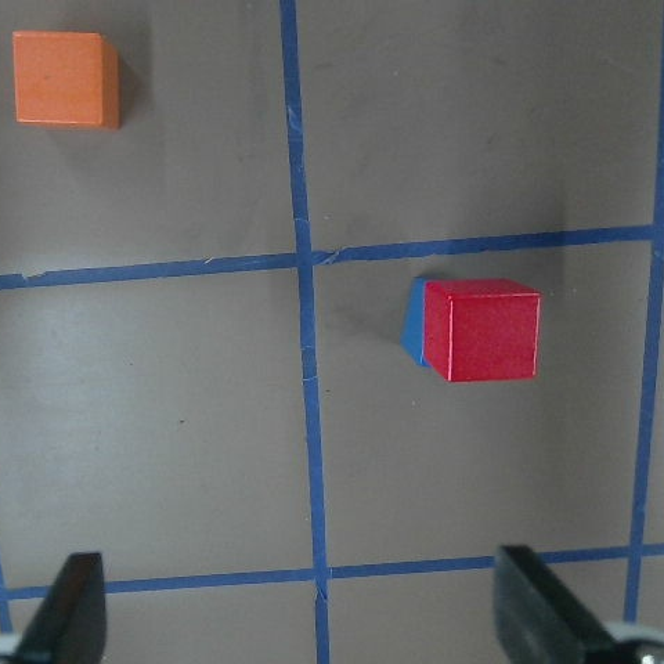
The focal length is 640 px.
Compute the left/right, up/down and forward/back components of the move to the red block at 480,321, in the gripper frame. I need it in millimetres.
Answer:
right 112, up 43 and forward 189
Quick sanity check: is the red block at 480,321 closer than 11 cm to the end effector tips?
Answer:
nope
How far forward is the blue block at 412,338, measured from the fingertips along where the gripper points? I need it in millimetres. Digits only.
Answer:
262
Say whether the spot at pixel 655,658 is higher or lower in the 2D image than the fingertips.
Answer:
lower
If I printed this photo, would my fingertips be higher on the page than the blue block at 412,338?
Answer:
nope
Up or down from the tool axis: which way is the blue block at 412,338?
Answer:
up
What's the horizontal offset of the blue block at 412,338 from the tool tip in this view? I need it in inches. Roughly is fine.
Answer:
right 4
